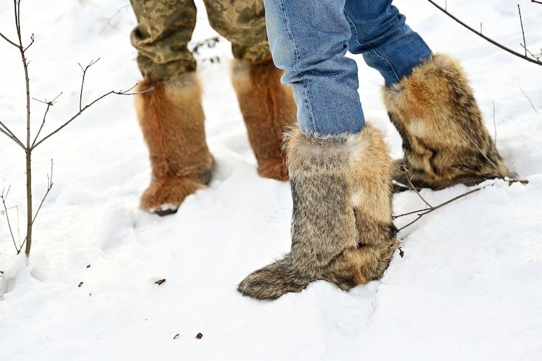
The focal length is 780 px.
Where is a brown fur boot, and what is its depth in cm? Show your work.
Pixel: (333, 215)
Opposite edges: (300, 290), (368, 125)
Size in pixels = sqrt((368 - 300)**2 + (290 - 125)**2) = 178 px
Physical size ~ 36.8 cm
Distance from the camera = focal length * physical size / size in pixels = 780 * 36.8 / 178 = 161.3 cm
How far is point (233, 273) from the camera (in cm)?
181.6
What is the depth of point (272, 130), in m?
2.31
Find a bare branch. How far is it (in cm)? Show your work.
Pixel: (91, 104)
Opposite edges: (31, 148), (152, 87)
Size in pixels = sqrt((152 - 31)**2 + (148 - 87)**2) = 136 px
Physical size ~ 34.4 cm
Distance from the camera = focal length * physical size / size in pixels = 780 * 34.4 / 136 = 197.3 cm
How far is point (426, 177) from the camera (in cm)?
186.8
